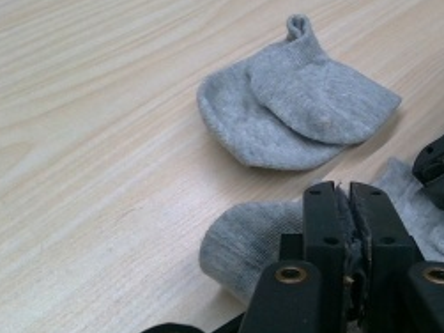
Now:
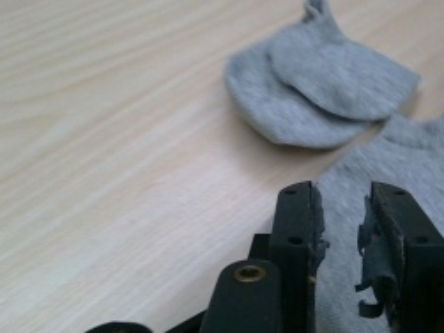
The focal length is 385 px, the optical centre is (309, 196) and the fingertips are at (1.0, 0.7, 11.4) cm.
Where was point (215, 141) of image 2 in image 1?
[192, 164]
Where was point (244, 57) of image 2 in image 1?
[223, 76]
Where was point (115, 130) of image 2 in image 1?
[93, 155]
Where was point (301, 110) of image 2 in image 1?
[276, 131]
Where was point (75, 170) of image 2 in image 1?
[52, 199]
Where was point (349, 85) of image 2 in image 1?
[324, 109]
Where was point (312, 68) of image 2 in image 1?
[287, 90]
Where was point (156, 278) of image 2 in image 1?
[135, 307]
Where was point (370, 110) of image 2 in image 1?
[344, 134]
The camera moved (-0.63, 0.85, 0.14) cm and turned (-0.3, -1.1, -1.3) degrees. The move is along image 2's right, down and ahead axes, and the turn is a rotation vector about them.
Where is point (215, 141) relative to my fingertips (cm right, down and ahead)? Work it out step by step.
Match in image 1: (192, 164)
Lens distortion: small
With the camera's turn undone = (192, 164) rotated by (0.3, 1.1, 1.3) degrees = (201, 160)
Parallax in y = 160 - 141 = 19 px
Pixels from centre = 160 - 196 = -36 px
Depth = (focal length * move down - pixels from centre * move ahead) / parallax = (385 * 0.85 - (-36) * 0.14) / 19 = (327.25 - (-5.04)) / 19 = 332.29 / 19 = 17.5 cm
Right of the camera = (x - centre x) * depth / focal length = (215 - 309) * 17.5 / 385 = -4.3 cm
Down from the camera = (y - centre y) * depth / focal length = (141 - 196) * 17.5 / 385 = -2.5 cm
From the fingertips = (right, down, depth) - fingertips = (-4.3, -2.5, 17.5) - (1.0, 0.7, 11.4) = (-5.3, -3.2, 6.1) cm
Between the fingers? no
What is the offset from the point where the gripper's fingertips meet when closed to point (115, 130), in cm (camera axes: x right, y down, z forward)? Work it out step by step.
Match in image 1: (93, 155)
Lens distortion: small
With the camera's turn undone = (93, 155) rotated by (0.3, 1.1, 1.3) degrees = (103, 149)
Parallax in y = 149 - 130 = 19 px
Pixels from centre = 149 - 196 = -47 px
Depth = (focal length * move down - pixels from centre * move ahead) / parallax = (385 * 0.85 - (-47) * 0.14) / 19 = (327.25 - (-6.58)) / 19 = 333.83 / 19 = 17.6 cm
Right of the camera = (x - centre x) * depth / focal length = (115 - 309) * 17.6 / 385 = -8.9 cm
Down from the camera = (y - centre y) * depth / focal length = (130 - 196) * 17.6 / 385 = -3.0 cm
From the fingertips = (right, down, depth) - fingertips = (-8.9, -3.0, 17.6) - (1.0, 0.7, 11.4) = (-9.9, -3.7, 6.2) cm
Between the fingers? no
